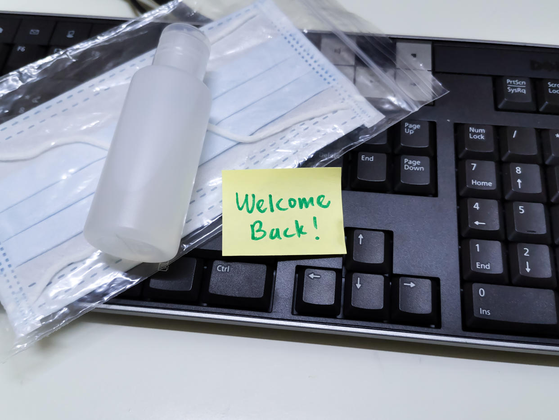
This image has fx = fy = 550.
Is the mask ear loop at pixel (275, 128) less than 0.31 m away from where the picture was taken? Yes.
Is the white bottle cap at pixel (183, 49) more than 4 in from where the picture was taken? Yes.
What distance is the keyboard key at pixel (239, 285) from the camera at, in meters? About 0.215 m.
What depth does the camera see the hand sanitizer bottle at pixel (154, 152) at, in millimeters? About 204 mm.
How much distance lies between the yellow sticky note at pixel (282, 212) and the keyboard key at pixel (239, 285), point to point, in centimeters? About 3.6 cm.
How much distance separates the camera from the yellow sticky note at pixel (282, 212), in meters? About 0.229 m.
